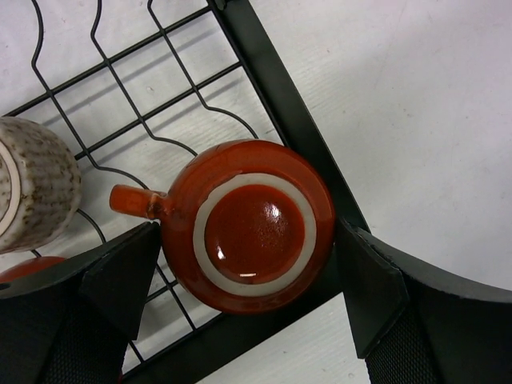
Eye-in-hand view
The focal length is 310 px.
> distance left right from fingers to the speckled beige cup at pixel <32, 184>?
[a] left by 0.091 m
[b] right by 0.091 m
[a]
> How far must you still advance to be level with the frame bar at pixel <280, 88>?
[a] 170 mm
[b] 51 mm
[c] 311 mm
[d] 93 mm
[b]
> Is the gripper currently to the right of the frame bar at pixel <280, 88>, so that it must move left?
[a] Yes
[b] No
[b]
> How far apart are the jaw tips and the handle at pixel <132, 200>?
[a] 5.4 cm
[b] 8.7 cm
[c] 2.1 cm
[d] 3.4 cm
[a]
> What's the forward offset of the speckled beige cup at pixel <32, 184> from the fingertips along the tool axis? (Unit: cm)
1.2 cm.
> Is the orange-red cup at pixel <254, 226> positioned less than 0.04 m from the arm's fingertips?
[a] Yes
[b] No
[a]
